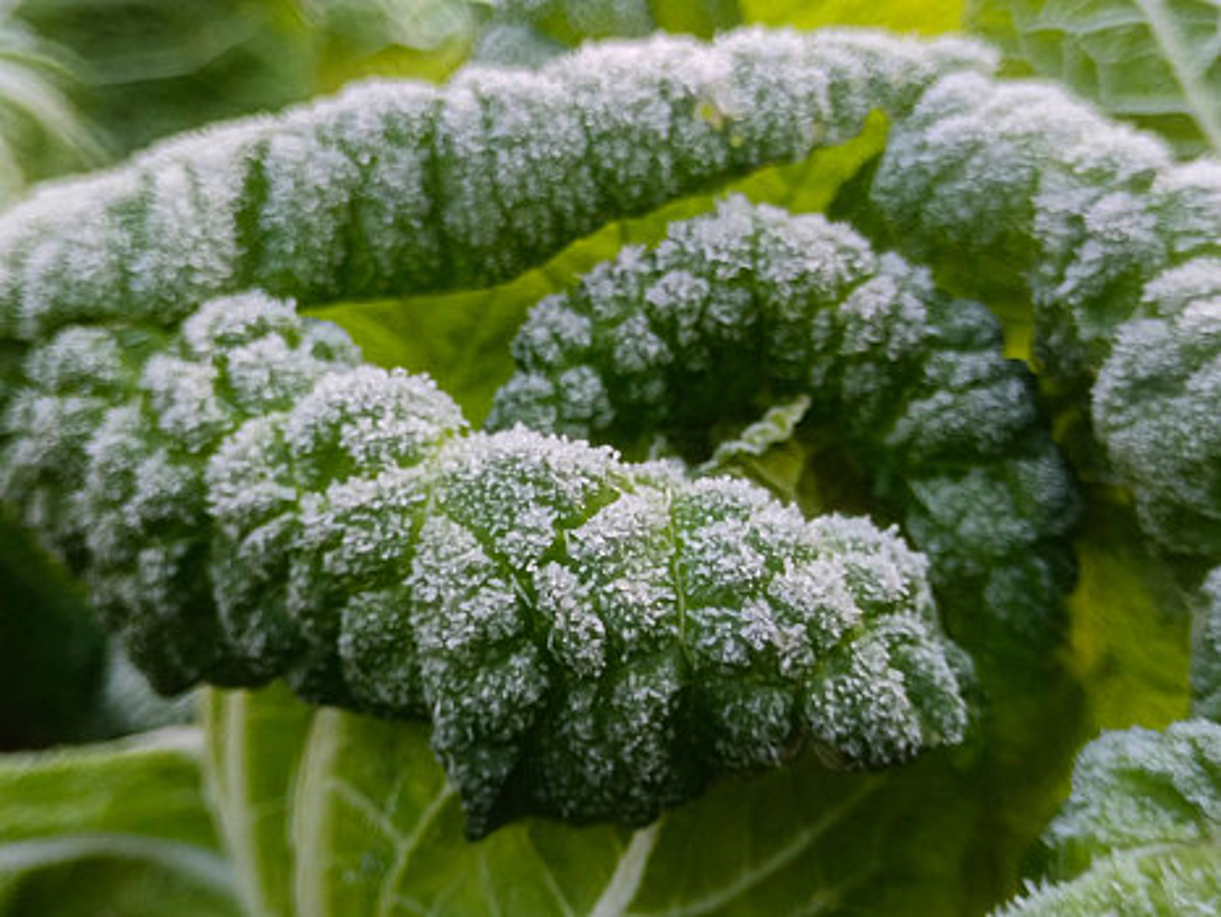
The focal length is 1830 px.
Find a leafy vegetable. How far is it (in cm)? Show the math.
Location: (491, 580)
Edges: (43, 368), (962, 721)
Size in the image = √((962 − 43)² + (721 − 368)²) = 984 px
Actual size ≈ 11.0 cm
Distance = focal length × actual size ÷ size in the image = 1830 × 11.0 ÷ 984 = 20.5 cm
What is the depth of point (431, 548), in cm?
20.1
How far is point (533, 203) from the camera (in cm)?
23.2
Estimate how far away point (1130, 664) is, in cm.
24.7
